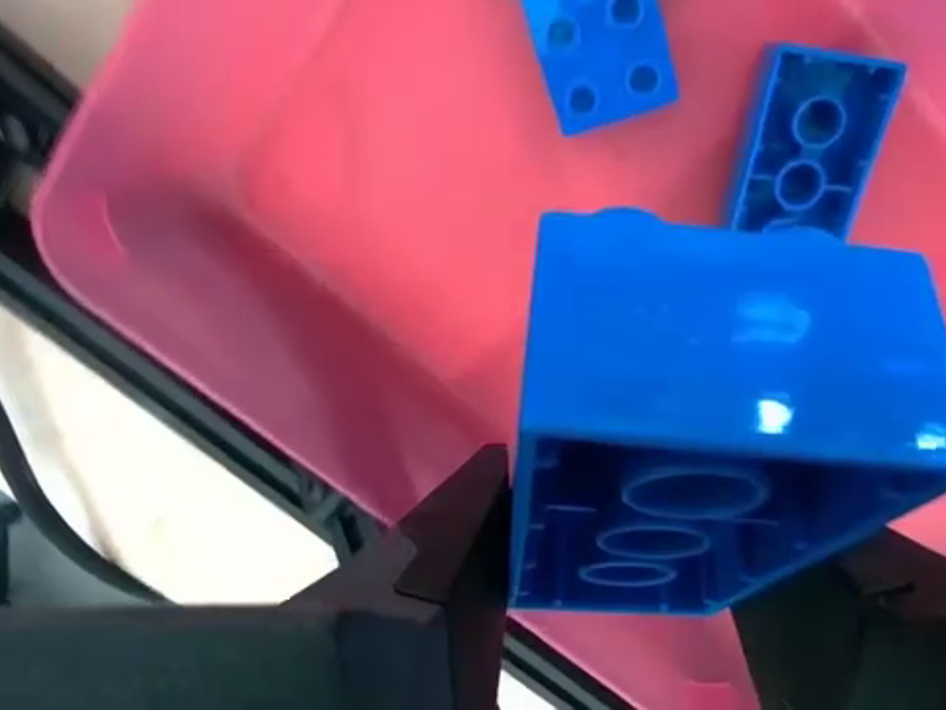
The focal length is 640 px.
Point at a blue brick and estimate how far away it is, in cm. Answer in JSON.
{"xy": [602, 42], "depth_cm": 16.9}
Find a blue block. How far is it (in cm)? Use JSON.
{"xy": [745, 413], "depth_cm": 4.8}
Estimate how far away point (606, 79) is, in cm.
17.4
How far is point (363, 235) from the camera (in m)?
0.219
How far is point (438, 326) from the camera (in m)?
0.235
